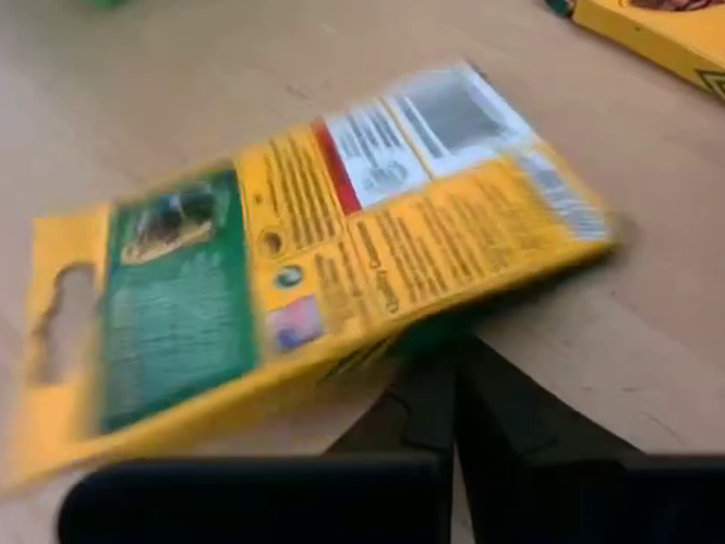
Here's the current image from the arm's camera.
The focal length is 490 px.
**What's the range from the camera to pixel x=280, y=213?**
0.13 meters

**Tell me how far it is between pixel x=470, y=490 and pixel x=174, y=352.**
0.07 meters

**Tell me the distance from the viewpoint to pixel x=462, y=472.**
0.09 meters

**Tell me the distance from the viewpoint to pixel x=284, y=438.**
0.12 meters

